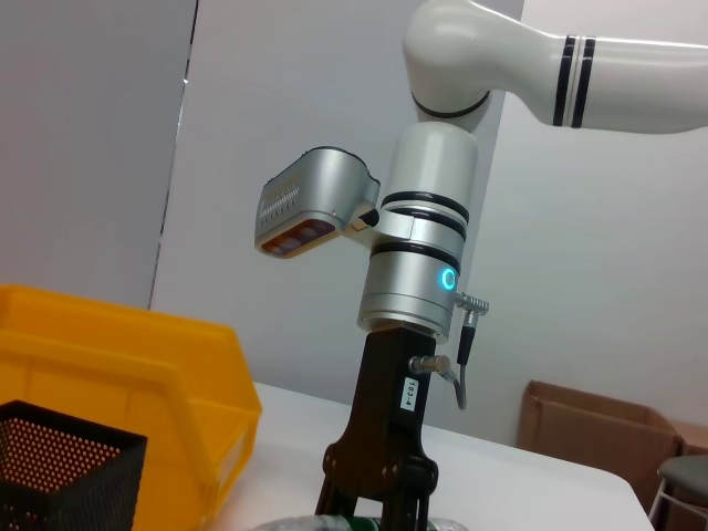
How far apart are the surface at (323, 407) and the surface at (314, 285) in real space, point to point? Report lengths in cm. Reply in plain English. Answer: Going straight from the surface at (323, 407) to the surface at (314, 285) covers 16.7 centimetres.
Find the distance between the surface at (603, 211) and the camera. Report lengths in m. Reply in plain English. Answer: Measured from the camera, the surface at (603, 211) is 2.215 metres away.
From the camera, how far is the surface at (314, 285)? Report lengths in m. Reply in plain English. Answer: The range from the camera to the surface at (314, 285) is 0.869 metres.
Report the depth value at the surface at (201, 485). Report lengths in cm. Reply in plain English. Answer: Measured from the camera, the surface at (201, 485) is 42.4 centimetres away.
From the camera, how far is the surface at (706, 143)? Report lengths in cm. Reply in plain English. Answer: From the viewpoint of this photo, the surface at (706, 143) is 217.6 centimetres away.
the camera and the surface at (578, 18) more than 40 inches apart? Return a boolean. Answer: true
